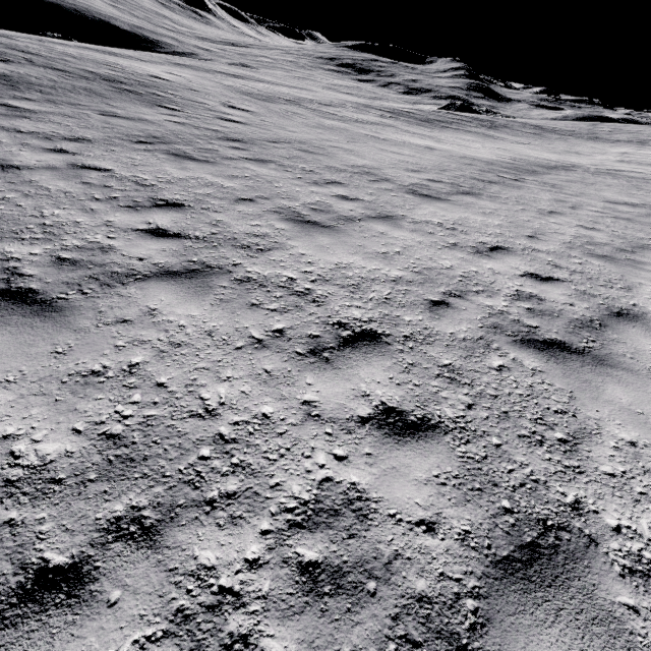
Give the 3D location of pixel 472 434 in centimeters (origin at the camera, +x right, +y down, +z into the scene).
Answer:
(121, 90, 269)

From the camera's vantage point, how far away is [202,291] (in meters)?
3.72

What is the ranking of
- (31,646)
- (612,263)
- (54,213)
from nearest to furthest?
(31,646)
(54,213)
(612,263)

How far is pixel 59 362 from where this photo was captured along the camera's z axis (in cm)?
267

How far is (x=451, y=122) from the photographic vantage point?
91.9 feet

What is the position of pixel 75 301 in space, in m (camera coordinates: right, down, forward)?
(-2.51, -0.24, 3.28)

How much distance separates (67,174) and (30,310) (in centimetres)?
400

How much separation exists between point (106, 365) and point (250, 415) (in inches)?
51.5

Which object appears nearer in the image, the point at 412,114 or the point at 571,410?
the point at 571,410

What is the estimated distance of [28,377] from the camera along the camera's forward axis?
2514 millimetres

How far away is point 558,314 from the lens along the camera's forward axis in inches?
172

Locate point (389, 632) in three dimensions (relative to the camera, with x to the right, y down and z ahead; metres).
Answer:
(0.33, 1.57, 1.66)

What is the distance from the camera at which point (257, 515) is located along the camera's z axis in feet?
6.55

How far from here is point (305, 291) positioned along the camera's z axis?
4.00m

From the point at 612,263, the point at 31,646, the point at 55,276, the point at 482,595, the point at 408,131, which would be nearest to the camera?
the point at 31,646

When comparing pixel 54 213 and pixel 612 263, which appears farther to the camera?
pixel 612 263

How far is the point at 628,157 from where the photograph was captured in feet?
84.6

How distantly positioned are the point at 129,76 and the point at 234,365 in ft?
61.4

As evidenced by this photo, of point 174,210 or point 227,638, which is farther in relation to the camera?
point 174,210

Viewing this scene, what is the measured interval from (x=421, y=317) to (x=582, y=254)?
4.68 meters

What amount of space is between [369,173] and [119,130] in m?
6.69

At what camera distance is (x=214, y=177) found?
683cm

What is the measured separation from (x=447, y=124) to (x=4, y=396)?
31673 mm
